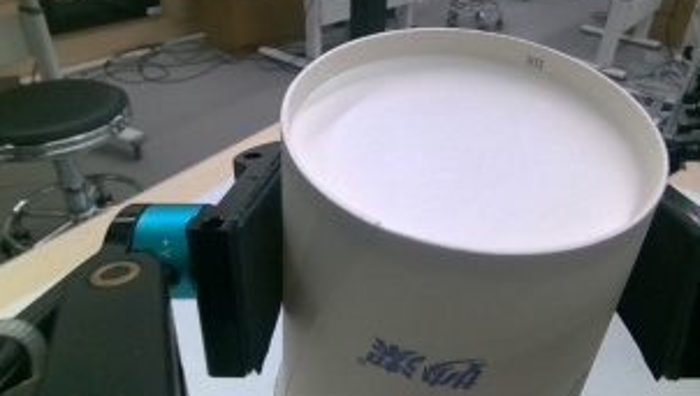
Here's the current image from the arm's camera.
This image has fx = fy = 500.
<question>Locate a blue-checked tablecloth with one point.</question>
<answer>This photo doesn't show any blue-checked tablecloth.</answer>
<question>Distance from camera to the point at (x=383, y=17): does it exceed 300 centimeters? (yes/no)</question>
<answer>no</answer>
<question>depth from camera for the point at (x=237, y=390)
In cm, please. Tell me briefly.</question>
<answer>Depth: 32.6 centimeters.</answer>
